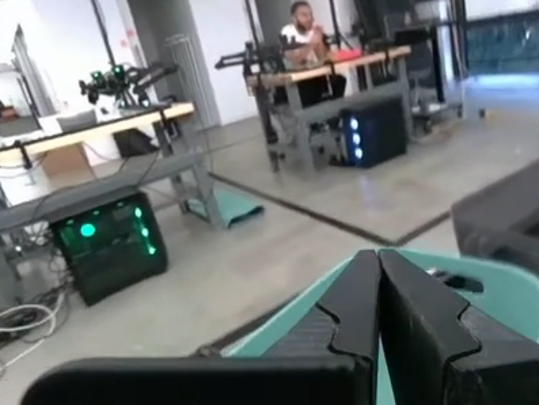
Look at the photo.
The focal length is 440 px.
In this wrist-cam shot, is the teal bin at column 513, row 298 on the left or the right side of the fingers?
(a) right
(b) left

a

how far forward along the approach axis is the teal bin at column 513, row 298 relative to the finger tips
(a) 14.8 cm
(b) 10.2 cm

a

